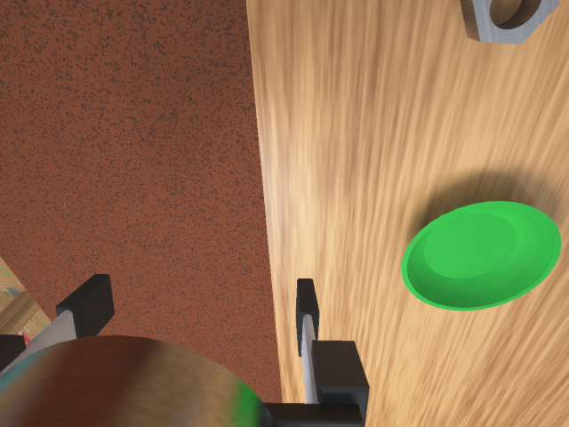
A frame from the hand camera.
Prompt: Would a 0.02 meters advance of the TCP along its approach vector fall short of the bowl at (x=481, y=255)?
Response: Yes.

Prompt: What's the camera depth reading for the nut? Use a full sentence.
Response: From where the picture was taken, the nut is about 0.123 meters away.

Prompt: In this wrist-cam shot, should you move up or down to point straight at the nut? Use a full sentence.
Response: From the wrist cam's viewpoint, getting the tool on the nut means going up.

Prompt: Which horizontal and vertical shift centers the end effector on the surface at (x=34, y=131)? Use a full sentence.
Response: The sideways and vertical offset from the gripper's axis to the surface at (x=34, y=131) is 0.097 meters left and 0.073 meters up.

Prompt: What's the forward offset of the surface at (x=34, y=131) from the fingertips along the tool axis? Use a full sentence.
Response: The surface at (x=34, y=131) lies ahead of the gripper tips, along the gripper axis, by 0.047 meters.

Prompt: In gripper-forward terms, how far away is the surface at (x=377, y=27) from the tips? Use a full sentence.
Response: The approach-axis offset between the TCP and the surface at (x=377, y=27) is 0.014 meters.

